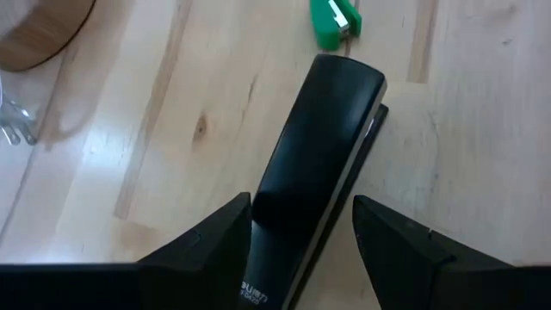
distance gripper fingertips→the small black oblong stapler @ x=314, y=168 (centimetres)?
It measures 1.6 cm.
